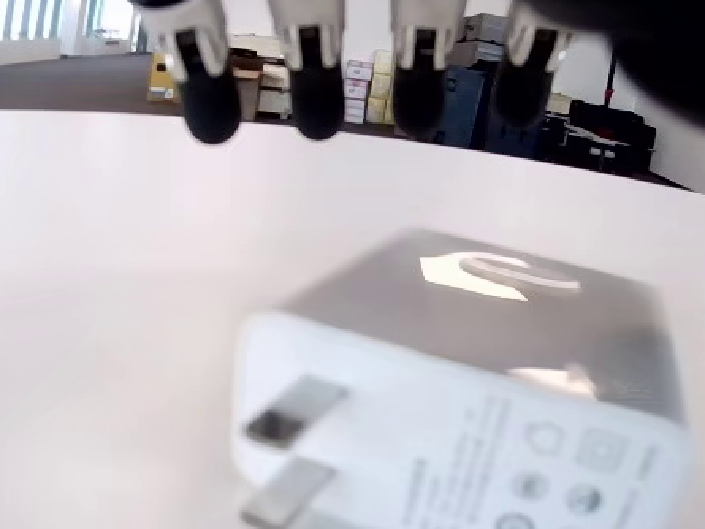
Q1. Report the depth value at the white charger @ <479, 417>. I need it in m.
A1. 0.073 meters

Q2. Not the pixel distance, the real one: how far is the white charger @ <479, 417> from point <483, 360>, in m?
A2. 0.007 meters

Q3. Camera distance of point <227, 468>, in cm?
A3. 9.7 centimeters

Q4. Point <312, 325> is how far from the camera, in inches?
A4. 3.1 inches

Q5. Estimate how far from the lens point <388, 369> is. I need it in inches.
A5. 3.0 inches

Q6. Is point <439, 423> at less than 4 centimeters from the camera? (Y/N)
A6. N

